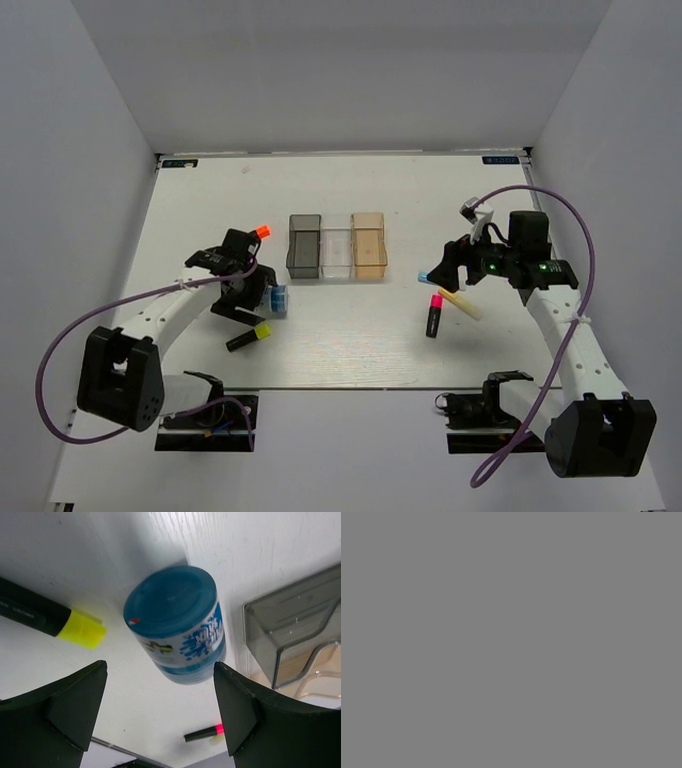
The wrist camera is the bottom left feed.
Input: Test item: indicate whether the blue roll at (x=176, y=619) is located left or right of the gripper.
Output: I'm going with right.
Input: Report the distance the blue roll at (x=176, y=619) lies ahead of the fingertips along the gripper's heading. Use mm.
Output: 11 millimetres or so.
